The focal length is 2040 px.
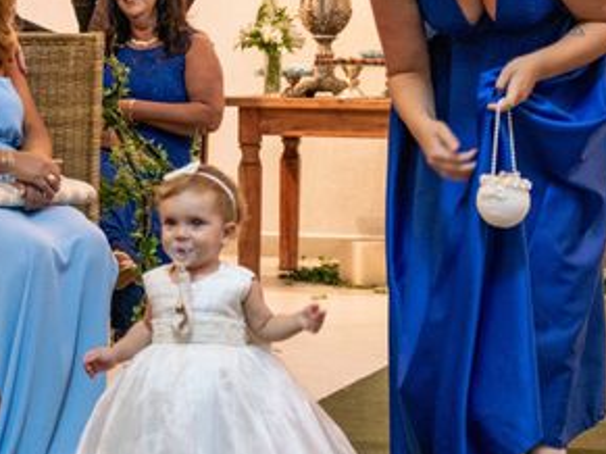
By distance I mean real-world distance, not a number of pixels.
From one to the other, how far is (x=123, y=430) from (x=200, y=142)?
3181 mm

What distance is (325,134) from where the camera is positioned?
8.75 meters

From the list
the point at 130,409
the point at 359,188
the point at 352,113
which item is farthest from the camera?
the point at 359,188

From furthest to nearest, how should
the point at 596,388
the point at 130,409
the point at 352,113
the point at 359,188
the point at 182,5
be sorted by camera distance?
the point at 359,188, the point at 352,113, the point at 182,5, the point at 596,388, the point at 130,409

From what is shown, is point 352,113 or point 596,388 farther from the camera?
point 352,113

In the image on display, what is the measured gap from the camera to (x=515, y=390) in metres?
4.17

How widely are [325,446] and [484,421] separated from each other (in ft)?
1.80

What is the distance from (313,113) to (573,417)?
455 centimetres

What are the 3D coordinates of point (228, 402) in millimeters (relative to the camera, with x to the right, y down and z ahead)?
(-135, 318, 3693)

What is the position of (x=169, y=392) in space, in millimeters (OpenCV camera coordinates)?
(-242, 300, 3704)

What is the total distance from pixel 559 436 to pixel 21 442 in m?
1.24

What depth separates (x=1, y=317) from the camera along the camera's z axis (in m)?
4.71

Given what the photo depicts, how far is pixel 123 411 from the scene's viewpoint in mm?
3735

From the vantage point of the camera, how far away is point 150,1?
636 cm

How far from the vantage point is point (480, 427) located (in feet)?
13.8

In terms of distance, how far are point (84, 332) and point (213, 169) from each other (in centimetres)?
101

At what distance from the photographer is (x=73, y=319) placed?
188 inches

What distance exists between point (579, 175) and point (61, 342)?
51.0 inches

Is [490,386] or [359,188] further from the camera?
[359,188]

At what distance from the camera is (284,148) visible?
32.2 ft

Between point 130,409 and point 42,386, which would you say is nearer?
point 130,409

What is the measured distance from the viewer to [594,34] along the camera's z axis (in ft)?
13.7

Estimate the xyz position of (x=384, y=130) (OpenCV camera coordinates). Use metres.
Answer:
(0.35, -0.41, 8.71)
